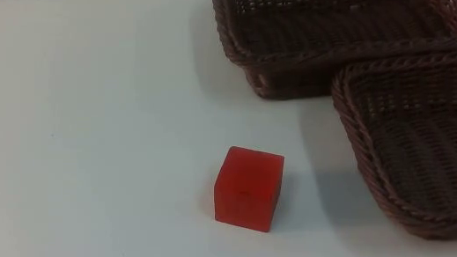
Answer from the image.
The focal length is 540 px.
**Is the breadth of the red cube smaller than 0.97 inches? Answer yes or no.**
No.

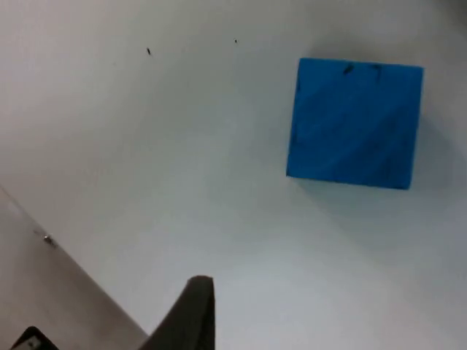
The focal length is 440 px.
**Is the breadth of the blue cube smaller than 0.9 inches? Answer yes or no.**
No.

